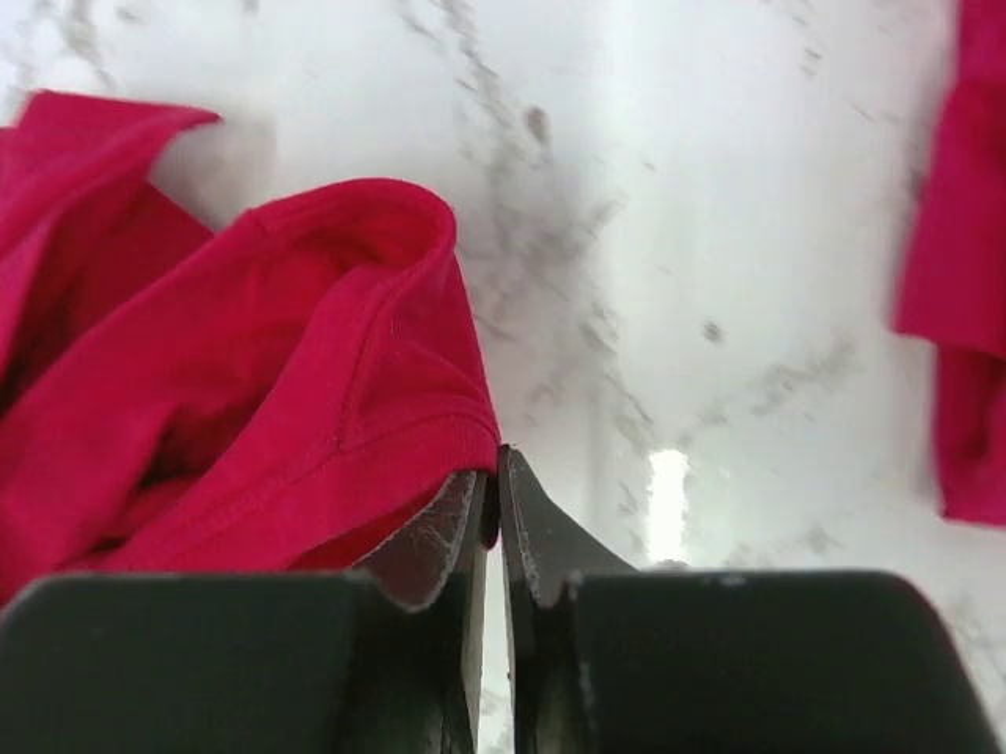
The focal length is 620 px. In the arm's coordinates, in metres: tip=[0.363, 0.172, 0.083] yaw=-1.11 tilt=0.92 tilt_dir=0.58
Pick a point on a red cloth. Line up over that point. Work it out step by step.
Red cloth: pixel (951, 305)
Spot straight below the gripper: (523, 445)
Gap right in the picture ≈ 0.130 m
Gap up in the picture ≈ 0.042 m
Picture right, in the arm's axes = (cos(yaw), sin(yaw)) = (cos(-1.11), sin(-1.11)) = (0.445, -0.896)
Picture up, in the arm's axes = (-sin(yaw), cos(yaw)) = (0.896, 0.445)
Move = gap right × picture right + gap up × picture up = 0.130 × (0.445, -0.896) + 0.042 × (0.896, 0.445) = (0.095, -0.098) m
Target = tip + move = (0.363, 0.172) + (0.095, -0.098) = (0.458, 0.074) m
Distance to move = √(0.095² + (-0.098)²) = 0.136 m
Lined up before moving (within 0.02 m)? 0.136 ≥ 0.02, so no
